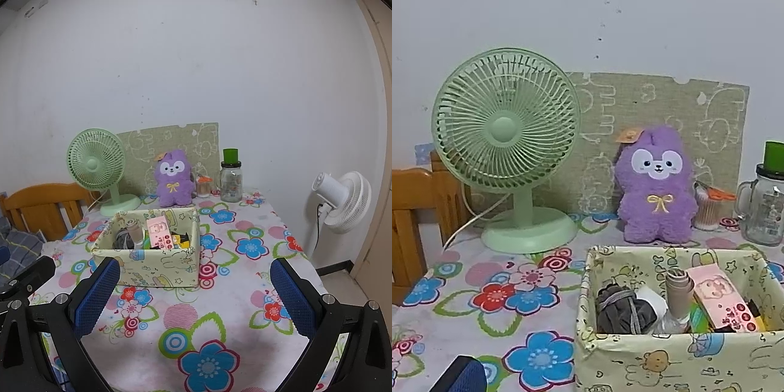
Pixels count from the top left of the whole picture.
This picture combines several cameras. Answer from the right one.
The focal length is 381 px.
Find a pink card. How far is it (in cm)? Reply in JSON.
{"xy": [724, 305], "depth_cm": 33.9}
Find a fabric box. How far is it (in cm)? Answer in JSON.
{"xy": [690, 367], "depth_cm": 29.8}
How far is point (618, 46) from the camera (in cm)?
64.3
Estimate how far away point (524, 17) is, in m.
0.60
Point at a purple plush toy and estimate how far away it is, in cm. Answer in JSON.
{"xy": [656, 191], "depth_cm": 64.8}
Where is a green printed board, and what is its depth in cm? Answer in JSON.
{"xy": [718, 117], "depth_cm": 72.0}
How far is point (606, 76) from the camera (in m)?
0.67
